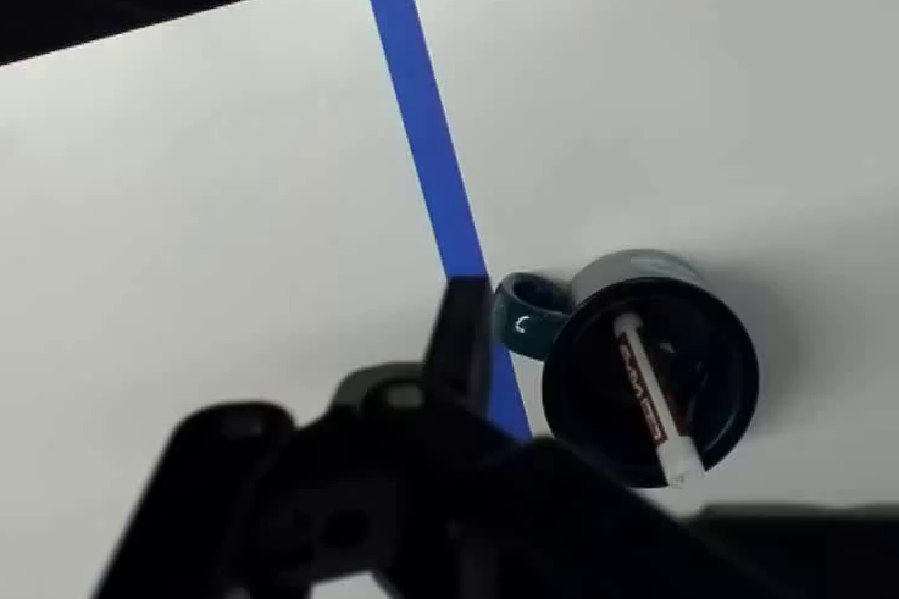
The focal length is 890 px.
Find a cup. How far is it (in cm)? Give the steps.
Location: (555, 317)
Edges: (545, 410), (723, 303)
Apparent span = sqrt((723 - 545)^2 + (410 - 303)^2) = 208 px
Actual span: about 9.8 cm
Distance from the camera = focal length * actual span / apparent span = 890 * 9.8 / 208 = 41.9 cm
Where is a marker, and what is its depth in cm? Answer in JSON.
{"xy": [669, 430], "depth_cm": 41.8}
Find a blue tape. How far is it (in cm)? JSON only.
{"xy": [392, 0], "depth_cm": 48.2}
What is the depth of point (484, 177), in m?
0.497
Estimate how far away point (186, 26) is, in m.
0.486
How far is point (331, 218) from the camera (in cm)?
50.2
